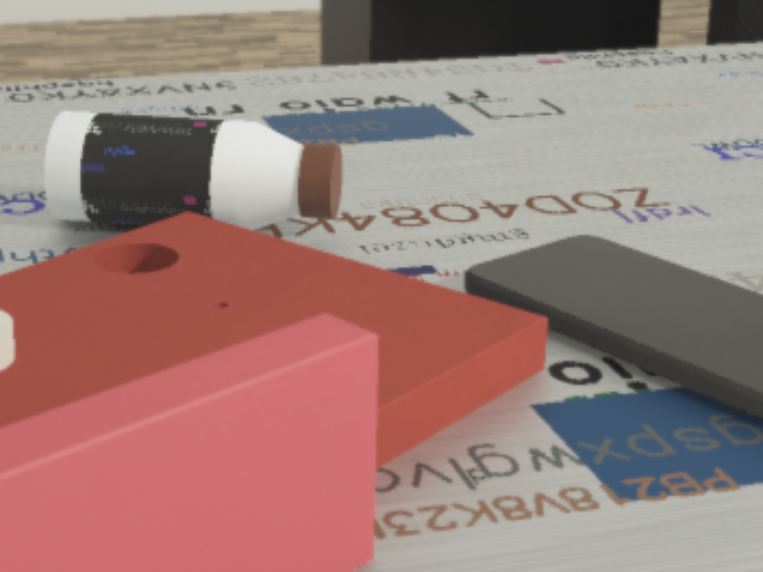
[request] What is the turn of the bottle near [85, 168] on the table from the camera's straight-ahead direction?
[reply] 83°
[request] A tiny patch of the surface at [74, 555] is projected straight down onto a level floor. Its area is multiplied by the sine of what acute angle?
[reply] 0°
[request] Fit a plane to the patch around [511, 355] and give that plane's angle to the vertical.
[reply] 0°
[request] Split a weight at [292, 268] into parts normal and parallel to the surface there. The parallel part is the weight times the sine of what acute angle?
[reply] 0°
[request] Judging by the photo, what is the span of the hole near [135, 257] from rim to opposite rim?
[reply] 3.1 cm
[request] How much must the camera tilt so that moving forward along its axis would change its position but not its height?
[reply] 21°
